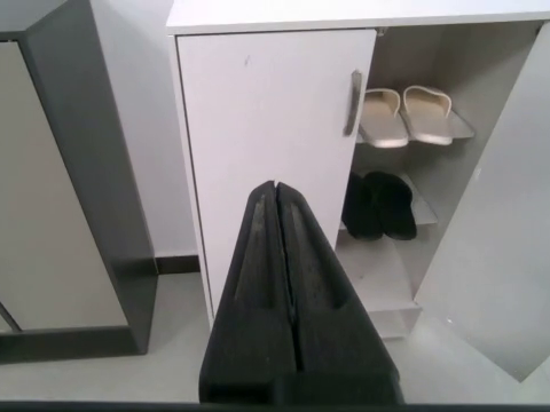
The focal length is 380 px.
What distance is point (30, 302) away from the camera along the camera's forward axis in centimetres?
67.9

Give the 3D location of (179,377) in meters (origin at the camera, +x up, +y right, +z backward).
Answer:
(-0.382, -0.214, -0.812)

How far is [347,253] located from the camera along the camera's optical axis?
0.920 metres

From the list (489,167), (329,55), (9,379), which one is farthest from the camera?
(9,379)

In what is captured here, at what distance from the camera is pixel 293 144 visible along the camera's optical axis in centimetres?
53.4

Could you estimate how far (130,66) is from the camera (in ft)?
2.219

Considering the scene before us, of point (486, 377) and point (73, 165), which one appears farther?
point (486, 377)

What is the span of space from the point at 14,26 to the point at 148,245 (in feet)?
1.958

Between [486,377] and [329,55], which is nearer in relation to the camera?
[329,55]

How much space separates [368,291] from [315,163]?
0.417 m

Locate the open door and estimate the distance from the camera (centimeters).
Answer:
[533, 195], 57.2 centimeters

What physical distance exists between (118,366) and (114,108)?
56.8 centimetres

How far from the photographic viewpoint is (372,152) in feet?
2.785

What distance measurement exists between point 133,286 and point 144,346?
0.160m

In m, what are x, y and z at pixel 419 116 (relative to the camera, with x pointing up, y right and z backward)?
(0.148, 0.236, -0.636)

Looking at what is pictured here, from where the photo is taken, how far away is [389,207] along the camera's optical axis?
748mm

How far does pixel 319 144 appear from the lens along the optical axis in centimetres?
53.9

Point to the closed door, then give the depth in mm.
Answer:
(269, 126), 512 mm

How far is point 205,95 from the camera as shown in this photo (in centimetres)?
47.2
